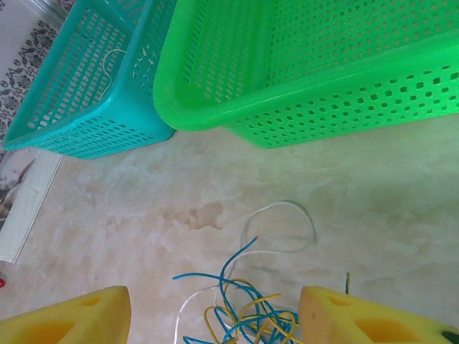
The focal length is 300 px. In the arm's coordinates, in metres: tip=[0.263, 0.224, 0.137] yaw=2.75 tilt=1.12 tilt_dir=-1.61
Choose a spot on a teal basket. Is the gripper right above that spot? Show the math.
Teal basket: pixel (67, 122)
Where the gripper would land: (337, 336)
Offset right in the image ≈ -0.185 m
Offset up in the image ≈ 0.191 m
Image right, in the arm's axes = (cos(yaw), sin(yaw)) = (cos(2.75), sin(2.75)) = (-0.924, 0.382)
Image up, in the arm's axes = (-sin(yaw), cos(yaw)) = (-0.382, -0.924)
Move = offset right * image right + offset up * image up = -0.185 * (-0.924, 0.382) + 0.191 * (-0.382, -0.924) = (0.098, -0.247) m
Target = tip + move = (0.263, 0.224) + (0.098, -0.247) = (0.361, -0.023) m
Length of the move = sqrt(0.098^2 + (-0.247)^2) = 0.266 m
Lined up (within 0.02 m)? 0.266 >= 0.02, so no
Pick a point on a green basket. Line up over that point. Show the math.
Green basket: pixel (282, 72)
Where the gripper would land: (337, 336)
Offset right in the image ≈ 0.002 m
Offset up in the image ≈ 0.232 m
Image right, in the arm's axes = (cos(yaw), sin(yaw)) = (cos(2.75), sin(2.75)) = (-0.924, 0.382)
Image up, in the arm's axes = (-sin(yaw), cos(yaw)) = (-0.382, -0.924)
Move = offset right * image right + offset up * image up = 0.002 * (-0.924, 0.382) + 0.232 * (-0.382, -0.924) = (-0.090, -0.214) m
Target = tip + move = (0.263, 0.224) + (-0.090, -0.214) = (0.173, 0.010) m
Length of the move = sqrt((-0.090)^2 + (-0.214)^2) = 0.232 m
Lined up already (within 0.02 m)? 0.232 >= 0.02, so no
